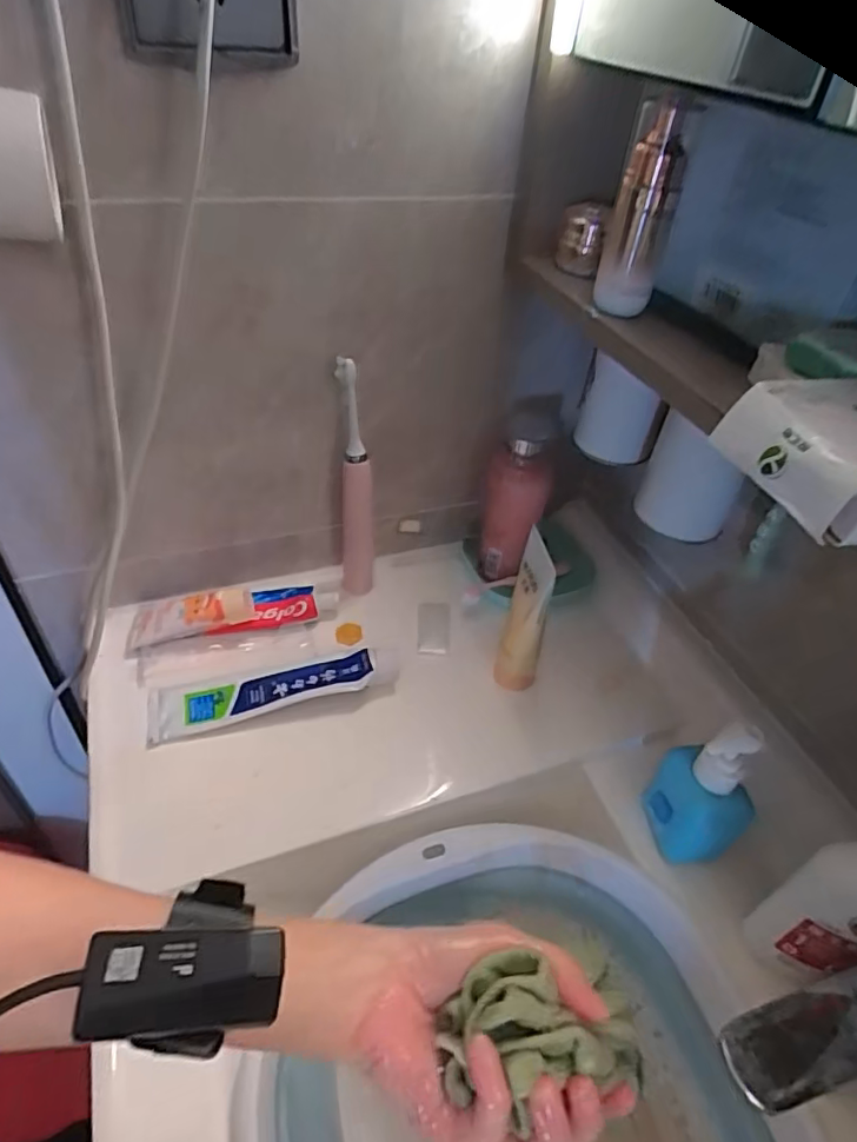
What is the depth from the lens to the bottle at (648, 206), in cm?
42.8
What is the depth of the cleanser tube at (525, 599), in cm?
57.2
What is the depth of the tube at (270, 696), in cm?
57.9
